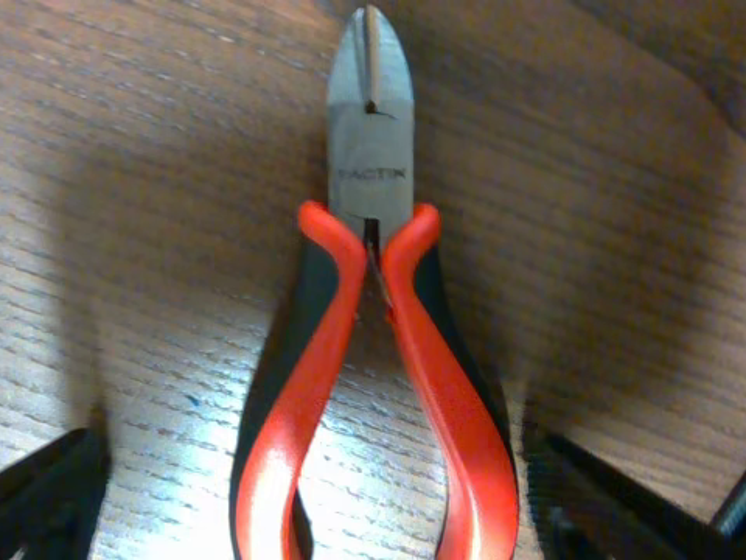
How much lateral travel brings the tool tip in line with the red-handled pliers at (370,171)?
Right 9 mm.
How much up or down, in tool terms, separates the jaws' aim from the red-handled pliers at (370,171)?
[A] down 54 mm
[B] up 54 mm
[B]
